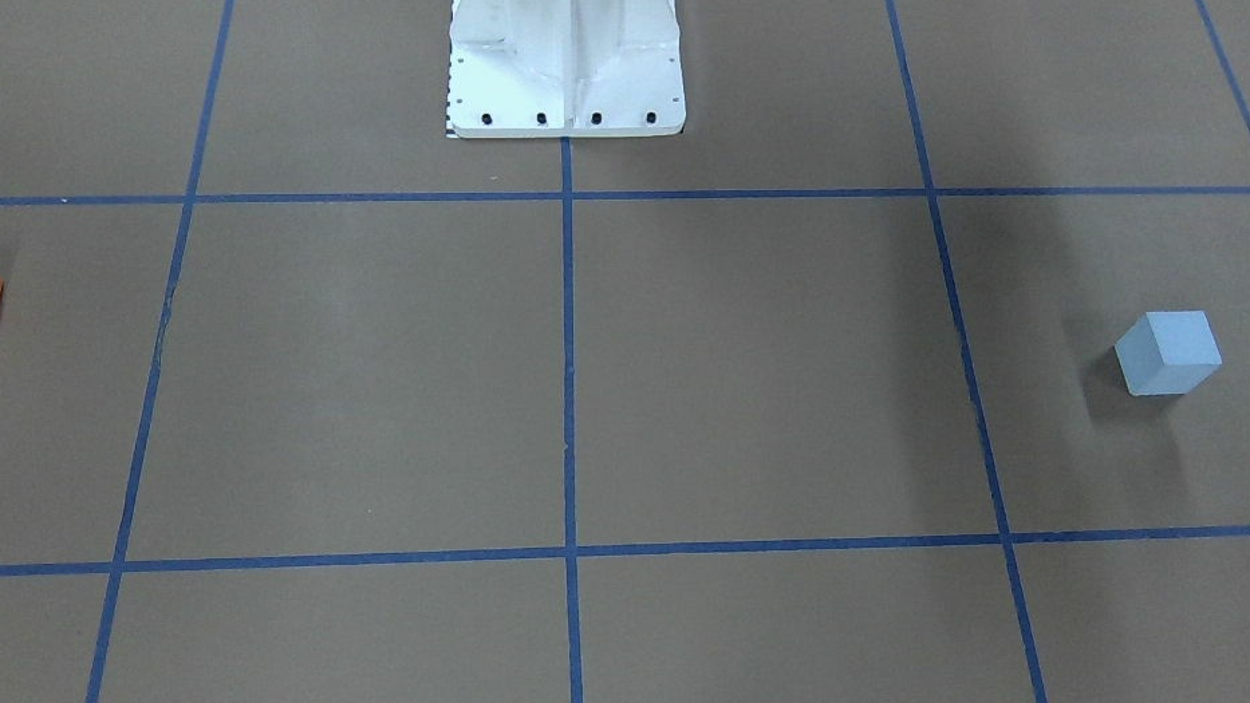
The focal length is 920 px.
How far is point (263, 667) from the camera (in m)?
0.779
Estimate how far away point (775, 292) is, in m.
0.961
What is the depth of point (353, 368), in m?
0.896
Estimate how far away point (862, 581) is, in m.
0.837
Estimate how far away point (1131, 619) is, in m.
0.836
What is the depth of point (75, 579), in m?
0.807
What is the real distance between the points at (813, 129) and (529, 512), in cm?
55.6
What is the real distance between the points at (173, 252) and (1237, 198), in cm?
115.4
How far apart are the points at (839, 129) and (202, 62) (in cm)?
73.0
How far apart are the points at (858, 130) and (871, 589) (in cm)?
53.7
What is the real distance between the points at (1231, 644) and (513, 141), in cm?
86.2
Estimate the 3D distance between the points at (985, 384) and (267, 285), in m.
0.726
